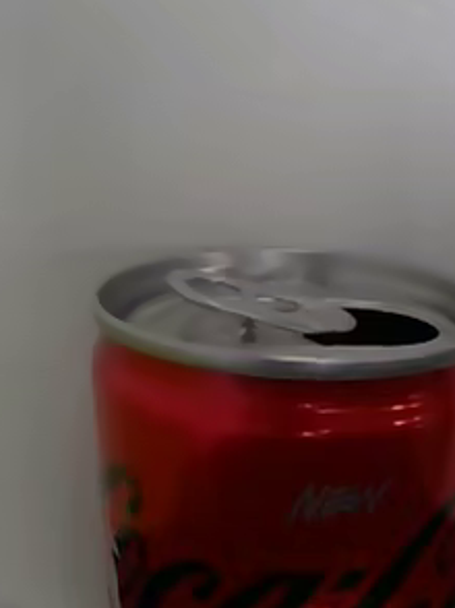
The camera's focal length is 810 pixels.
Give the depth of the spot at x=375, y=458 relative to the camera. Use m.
0.087
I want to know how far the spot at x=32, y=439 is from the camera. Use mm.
153
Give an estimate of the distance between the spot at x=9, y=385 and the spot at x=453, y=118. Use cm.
9.0
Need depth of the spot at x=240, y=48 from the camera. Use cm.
12.8
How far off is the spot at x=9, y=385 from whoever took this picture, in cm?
15.1
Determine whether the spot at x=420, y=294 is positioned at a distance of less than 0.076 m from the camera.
no
